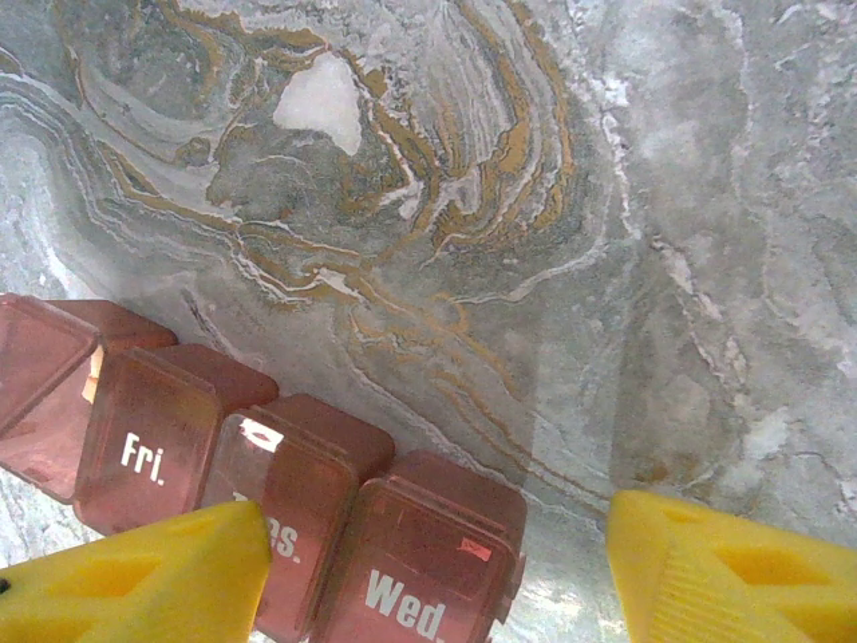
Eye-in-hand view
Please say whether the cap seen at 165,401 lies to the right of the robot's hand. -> nope
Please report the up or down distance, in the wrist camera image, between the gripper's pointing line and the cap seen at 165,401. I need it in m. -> up by 0.016 m
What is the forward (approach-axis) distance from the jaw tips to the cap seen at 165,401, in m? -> 0.014 m
